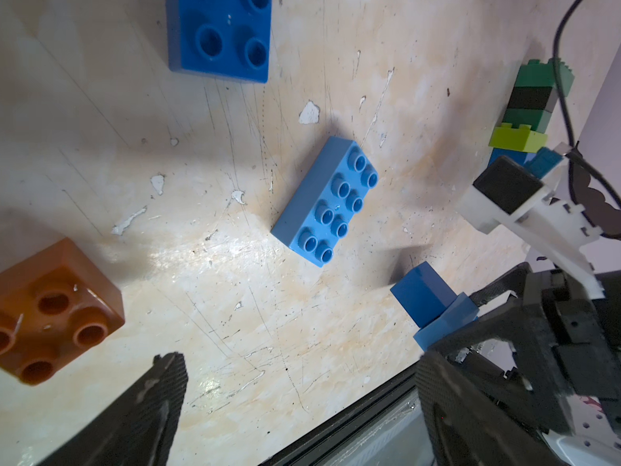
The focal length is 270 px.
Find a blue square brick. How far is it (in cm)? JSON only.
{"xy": [221, 31], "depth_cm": 8.3}
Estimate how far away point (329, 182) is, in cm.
13.9
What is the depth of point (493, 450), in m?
0.061
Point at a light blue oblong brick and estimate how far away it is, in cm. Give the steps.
Pixel: (326, 201)
Opposite edges: (296, 253), (361, 149)
Span in the image = √((361 - 296)² + (253 - 149)²) = 123 px
Real span ≈ 6.1 cm
Distance = focal length · real span / span in the image = 270 · 6.1 / 123 = 13.4 cm
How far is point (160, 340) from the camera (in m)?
0.132
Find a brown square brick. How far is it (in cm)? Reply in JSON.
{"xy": [34, 316], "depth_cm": 8.3}
